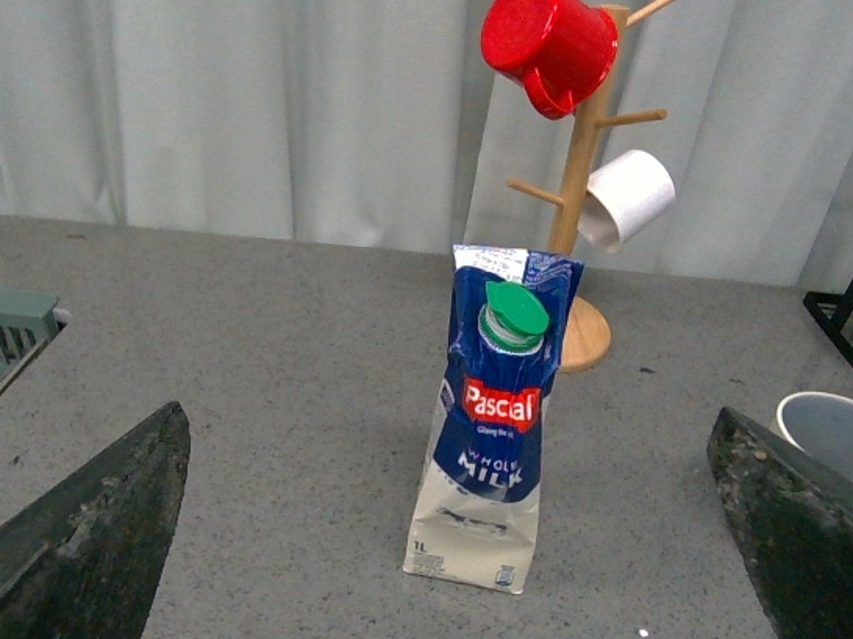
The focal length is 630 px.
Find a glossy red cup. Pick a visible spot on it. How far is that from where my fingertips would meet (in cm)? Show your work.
Where the fingertips would meet: at (449, 426), depth: about 10.2 cm
Glossy red cup: at (547, 42), depth: about 39.6 cm
Forward = object depth - fingertip depth = 39.6 - 10.2 = 29.4 cm
Right of the fingertips: about 9.2 cm
Down from the fingertips: about -19.0 cm
Distance = sqrt(forward^2 + right^2 + down^2) = sqrt(29.4^2 + 9.2^2 + (-19.0)^2) = 36.2 cm
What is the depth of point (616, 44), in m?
0.427
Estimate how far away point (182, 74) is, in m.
0.640
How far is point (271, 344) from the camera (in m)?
0.567
